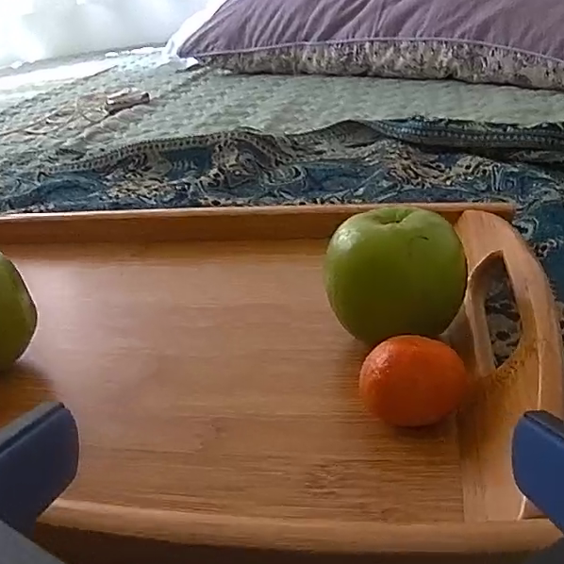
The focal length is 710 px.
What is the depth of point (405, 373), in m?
0.23
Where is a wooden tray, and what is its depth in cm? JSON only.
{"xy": [235, 463], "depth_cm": 22.5}
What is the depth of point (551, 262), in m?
0.35
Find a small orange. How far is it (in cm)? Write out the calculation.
Location: (412, 382)
Opposite edges: (358, 381), (467, 381)
Size in pixels = 467 - 358 = 109 px
Real size ≈ 3.6 cm
Depth = focal length * real size / size in pixels = 710 * 3.6 / 109 = 23.4 cm
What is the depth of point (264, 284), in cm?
34.9
